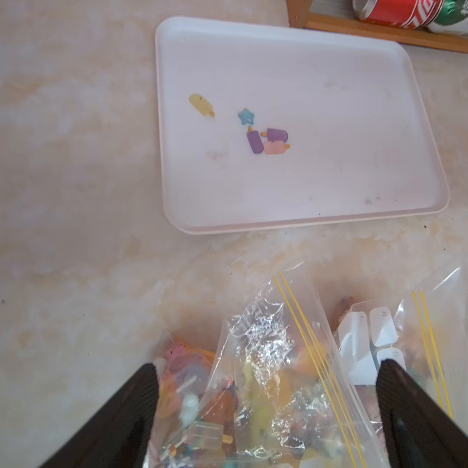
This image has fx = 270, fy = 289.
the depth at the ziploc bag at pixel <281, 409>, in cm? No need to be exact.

19 cm

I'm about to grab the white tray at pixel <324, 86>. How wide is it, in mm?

268 mm

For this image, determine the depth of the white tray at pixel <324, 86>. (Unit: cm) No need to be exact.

39 cm

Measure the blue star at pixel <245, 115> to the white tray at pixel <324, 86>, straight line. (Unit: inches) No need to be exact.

5 in

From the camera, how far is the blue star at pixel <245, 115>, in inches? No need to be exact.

14 in

